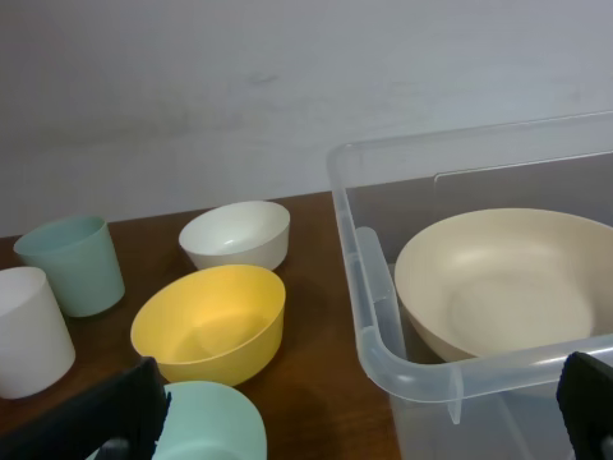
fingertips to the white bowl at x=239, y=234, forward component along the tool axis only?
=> ~376 millimetres
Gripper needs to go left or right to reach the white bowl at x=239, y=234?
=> left
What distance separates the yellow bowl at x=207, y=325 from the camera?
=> ~373 millimetres
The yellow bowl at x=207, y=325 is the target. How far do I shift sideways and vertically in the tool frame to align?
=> 144 millimetres left, 168 millimetres down
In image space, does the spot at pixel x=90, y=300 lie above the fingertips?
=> yes
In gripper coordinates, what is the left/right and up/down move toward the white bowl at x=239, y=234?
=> 154 millimetres left, 151 millimetres down
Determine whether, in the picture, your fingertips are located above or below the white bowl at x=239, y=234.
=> below
